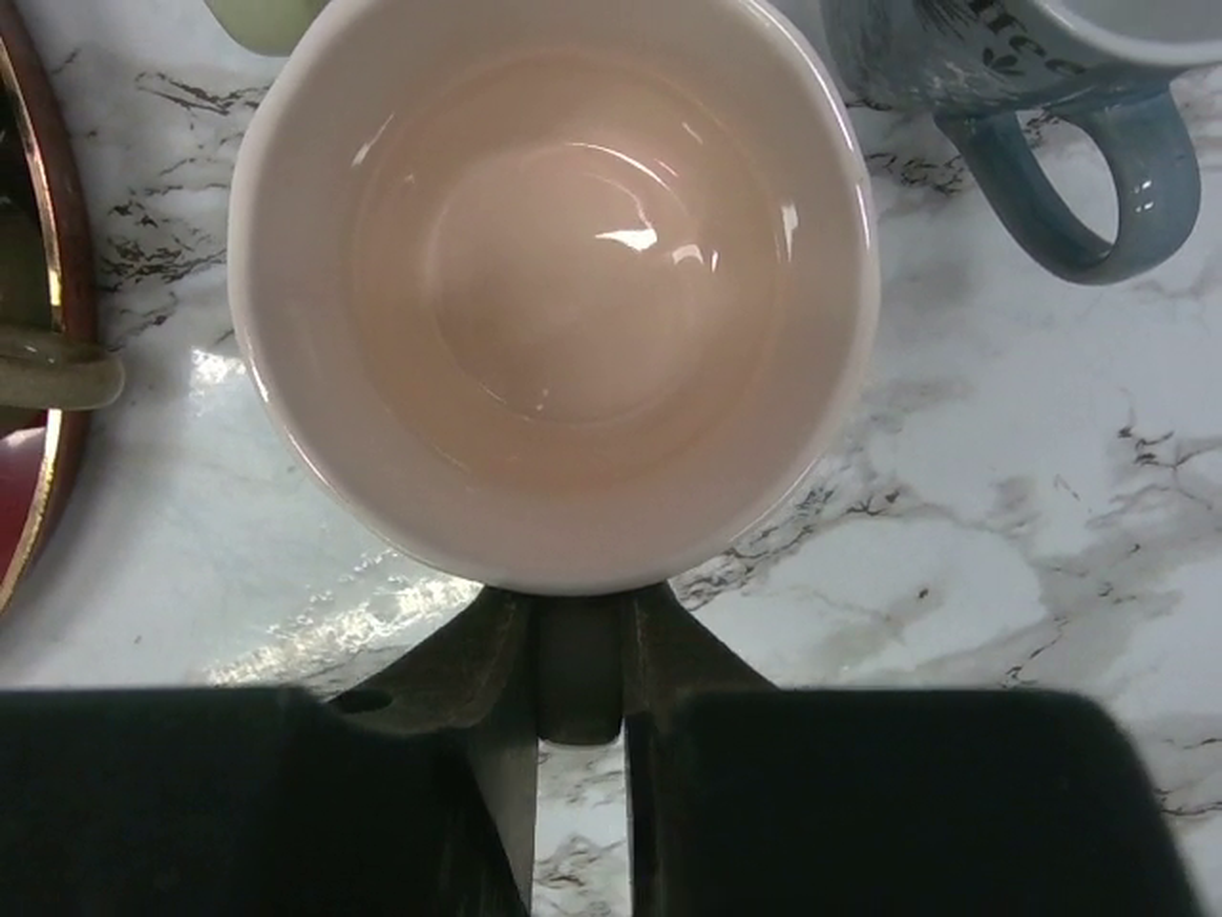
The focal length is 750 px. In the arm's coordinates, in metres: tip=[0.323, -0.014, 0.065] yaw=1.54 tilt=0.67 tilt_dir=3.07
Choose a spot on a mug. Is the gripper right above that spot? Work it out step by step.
Mug: pixel (548, 533)
Spot straight below the gripper: (585, 561)
Gap right in the picture ≈ -0.005 m
Gap up in the picture ≈ 0.016 m
Picture right, in the arm's axes = (cos(yaw), sin(yaw)) = (cos(1.54), sin(1.54)) = (0.031, 1.000)
Picture up, in the arm's axes = (-sin(yaw), cos(yaw)) = (-1.000, 0.031)
Move = gap right * picture right + gap up * picture up = -0.005 * (0.031, 1.000) + 0.016 * (-1.000, 0.031) = (-0.016, -0.005) m
Target = tip + move = (0.323, -0.014) + (-0.016, -0.005) = (0.307, -0.019) m
Length of the move = sqrt((-0.016)^2 + (-0.005)^2) = 0.017 m
Lined up (within 0.02 m)? 0.017 < 0.02, so yes
